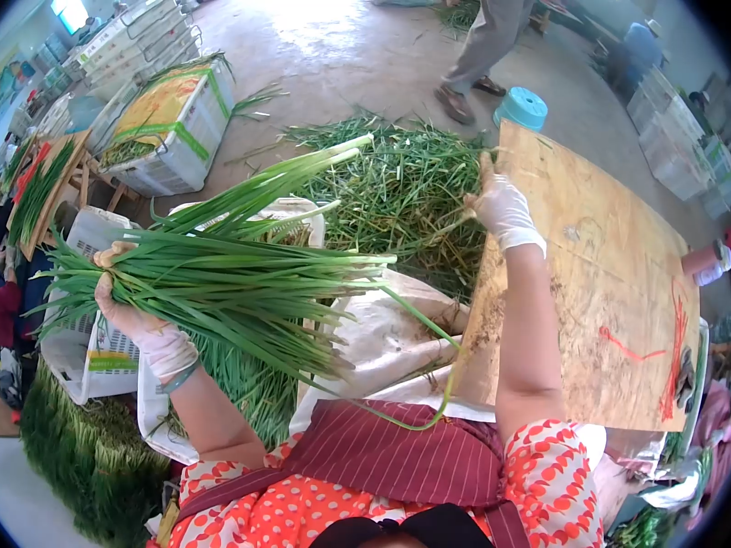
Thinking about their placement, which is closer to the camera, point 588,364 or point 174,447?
point 588,364

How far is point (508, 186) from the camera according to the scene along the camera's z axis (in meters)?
0.32

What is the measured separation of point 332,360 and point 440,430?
0.15 m

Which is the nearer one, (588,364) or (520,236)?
(520,236)

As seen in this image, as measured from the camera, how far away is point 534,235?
281 millimetres

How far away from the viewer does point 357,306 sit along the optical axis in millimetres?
481

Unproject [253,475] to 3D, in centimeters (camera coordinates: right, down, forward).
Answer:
(-10.0, 18.7, 19.4)

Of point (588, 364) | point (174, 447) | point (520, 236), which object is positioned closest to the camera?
point (520, 236)

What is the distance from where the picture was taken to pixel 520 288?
0.28 metres

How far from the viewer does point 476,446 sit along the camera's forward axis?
0.22m

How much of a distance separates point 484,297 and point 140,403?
2.695 feet

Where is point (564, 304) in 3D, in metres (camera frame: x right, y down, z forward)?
(0.359, 0.055, 0.408)

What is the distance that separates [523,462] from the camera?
0.17 m

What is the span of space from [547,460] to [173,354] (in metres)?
0.39

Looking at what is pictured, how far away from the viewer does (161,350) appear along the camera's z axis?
0.24 metres

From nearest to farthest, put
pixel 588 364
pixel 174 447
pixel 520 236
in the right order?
1. pixel 520 236
2. pixel 588 364
3. pixel 174 447

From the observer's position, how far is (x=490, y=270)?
426mm

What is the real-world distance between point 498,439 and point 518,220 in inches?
9.41

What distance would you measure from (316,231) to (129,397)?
1142mm

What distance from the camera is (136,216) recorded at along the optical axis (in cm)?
101.8

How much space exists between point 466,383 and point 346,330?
0.21 meters

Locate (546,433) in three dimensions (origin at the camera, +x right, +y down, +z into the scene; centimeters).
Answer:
(17.1, 14.7, 18.9)
